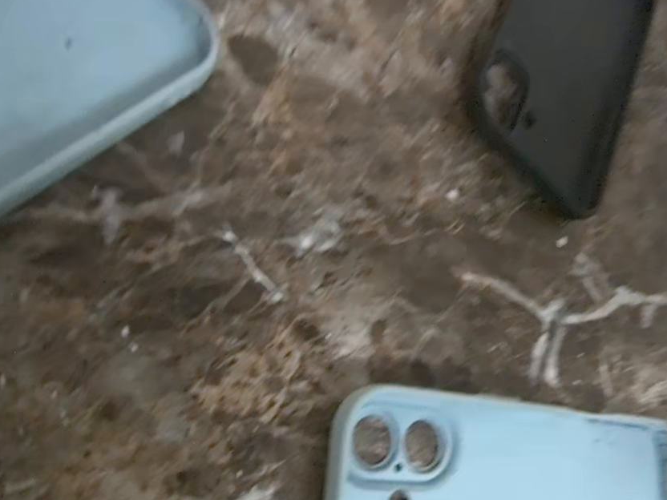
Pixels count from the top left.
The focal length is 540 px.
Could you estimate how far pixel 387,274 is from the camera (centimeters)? Pixel 387,274 sits about 17.4 centimeters away.
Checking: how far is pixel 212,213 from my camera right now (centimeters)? It's 15.6 centimeters away.
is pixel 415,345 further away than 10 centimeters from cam Yes
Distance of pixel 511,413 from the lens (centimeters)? Looks like 17.8 centimeters.
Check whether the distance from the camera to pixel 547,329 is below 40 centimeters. Yes
